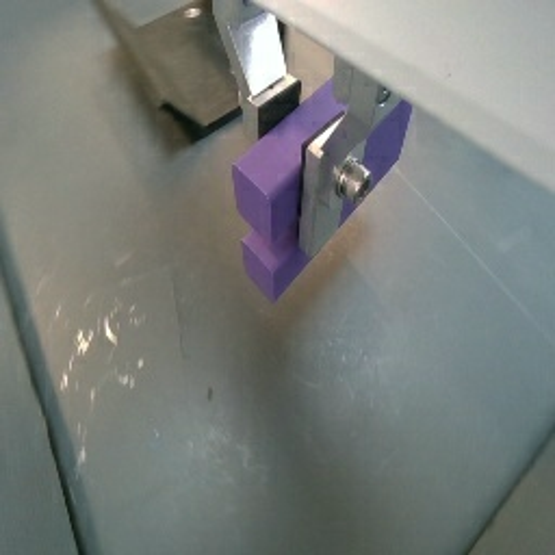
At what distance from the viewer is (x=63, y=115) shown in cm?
26.6

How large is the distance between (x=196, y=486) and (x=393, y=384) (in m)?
0.111

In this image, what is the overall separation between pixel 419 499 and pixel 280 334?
0.307 feet

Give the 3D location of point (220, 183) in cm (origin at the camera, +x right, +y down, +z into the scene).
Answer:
(-3.6, -5.1, 24.1)

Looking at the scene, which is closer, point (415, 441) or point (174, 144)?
point (415, 441)

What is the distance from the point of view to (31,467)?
0.153 m

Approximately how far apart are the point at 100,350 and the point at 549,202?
0.307 m

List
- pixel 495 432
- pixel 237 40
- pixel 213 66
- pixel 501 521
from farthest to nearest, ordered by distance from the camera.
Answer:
pixel 213 66, pixel 495 432, pixel 501 521, pixel 237 40

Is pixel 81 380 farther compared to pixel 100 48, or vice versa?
pixel 100 48

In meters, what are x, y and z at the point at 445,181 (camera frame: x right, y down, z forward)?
(0.127, -0.054, 0.245)

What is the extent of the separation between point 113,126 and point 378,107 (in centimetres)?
23.0

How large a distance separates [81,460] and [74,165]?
159 mm

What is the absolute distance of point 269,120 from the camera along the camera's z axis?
13.8cm

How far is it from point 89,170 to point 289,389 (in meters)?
0.186

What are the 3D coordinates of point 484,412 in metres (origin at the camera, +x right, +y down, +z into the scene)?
(0.115, 0.054, 0.181)

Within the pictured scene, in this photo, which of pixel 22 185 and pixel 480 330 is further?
pixel 22 185

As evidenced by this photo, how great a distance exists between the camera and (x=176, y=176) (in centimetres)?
24.3

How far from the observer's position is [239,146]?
25.6 cm

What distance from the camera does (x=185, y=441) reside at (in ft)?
0.570

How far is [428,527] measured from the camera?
160 mm

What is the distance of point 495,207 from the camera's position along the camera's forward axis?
0.776 feet

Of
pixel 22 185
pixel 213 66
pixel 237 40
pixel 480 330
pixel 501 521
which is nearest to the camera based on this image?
pixel 237 40

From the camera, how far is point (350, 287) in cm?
21.0
